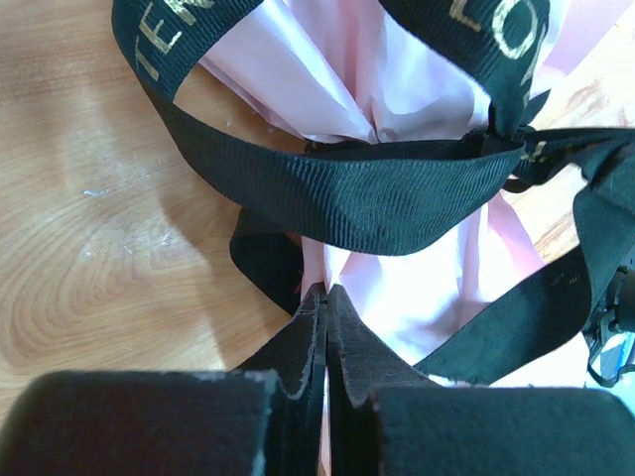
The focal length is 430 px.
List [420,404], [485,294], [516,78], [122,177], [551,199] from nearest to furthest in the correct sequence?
[420,404]
[516,78]
[122,177]
[485,294]
[551,199]

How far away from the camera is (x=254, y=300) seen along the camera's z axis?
0.565 ft

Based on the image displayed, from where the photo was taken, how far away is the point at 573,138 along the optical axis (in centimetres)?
12.9

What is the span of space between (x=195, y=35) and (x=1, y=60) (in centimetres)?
5.5

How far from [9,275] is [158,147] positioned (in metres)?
0.057

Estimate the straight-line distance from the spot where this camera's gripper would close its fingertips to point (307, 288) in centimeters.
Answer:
1.0

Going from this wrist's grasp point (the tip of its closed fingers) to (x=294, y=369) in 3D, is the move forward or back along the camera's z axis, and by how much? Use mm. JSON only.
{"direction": "back", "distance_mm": 72}

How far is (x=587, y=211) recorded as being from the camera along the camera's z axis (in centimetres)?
11.1

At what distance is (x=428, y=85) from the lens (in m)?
0.129

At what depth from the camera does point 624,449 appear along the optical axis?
3.0cm

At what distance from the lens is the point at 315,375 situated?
7.7cm

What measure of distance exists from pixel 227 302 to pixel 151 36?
0.313 feet

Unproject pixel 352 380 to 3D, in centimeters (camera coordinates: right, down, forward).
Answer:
(0.6, 2.4, 7.1)

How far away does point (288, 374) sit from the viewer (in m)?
0.075

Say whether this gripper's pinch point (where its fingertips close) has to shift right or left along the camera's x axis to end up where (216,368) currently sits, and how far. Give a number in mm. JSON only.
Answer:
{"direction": "left", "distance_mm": 42}

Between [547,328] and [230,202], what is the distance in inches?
4.71

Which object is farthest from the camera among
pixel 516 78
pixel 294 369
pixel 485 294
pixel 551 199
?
pixel 551 199

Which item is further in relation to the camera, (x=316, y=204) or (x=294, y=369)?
(x=316, y=204)

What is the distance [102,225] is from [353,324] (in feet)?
0.282

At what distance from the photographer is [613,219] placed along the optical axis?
11.0 cm

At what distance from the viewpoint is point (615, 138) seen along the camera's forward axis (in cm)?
10.8

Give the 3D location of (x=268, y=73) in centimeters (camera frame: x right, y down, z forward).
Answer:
(-1.6, -5.3, 13.8)

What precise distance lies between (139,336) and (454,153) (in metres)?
0.118

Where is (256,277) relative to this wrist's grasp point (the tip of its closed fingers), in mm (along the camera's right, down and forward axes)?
(-26, -4, 15)

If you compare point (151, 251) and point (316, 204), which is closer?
point (316, 204)

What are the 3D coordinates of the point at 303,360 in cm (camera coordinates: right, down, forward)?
(-0.3, 2.4, 8.3)

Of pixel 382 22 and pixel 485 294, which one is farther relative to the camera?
pixel 485 294
